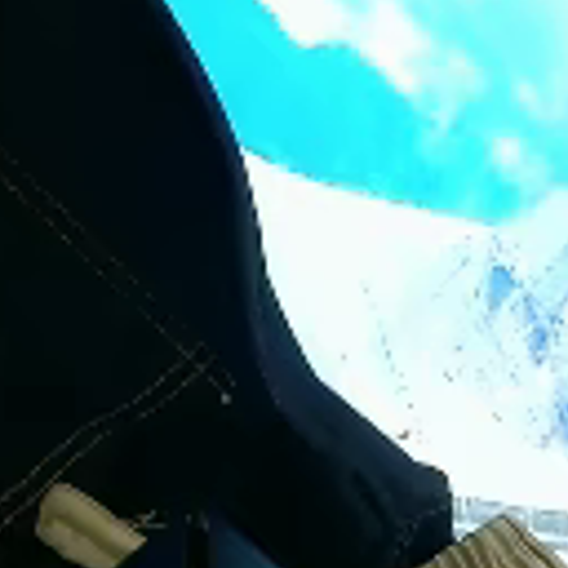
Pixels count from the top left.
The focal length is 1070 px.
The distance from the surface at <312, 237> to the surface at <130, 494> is 0.11 m.
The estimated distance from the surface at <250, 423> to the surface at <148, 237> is 0.07 m.
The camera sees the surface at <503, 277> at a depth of 0.38 m.
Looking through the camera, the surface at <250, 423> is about 0.33 m away.
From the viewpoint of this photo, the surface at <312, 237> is 0.37 m away.
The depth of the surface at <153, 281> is 0.34 m.
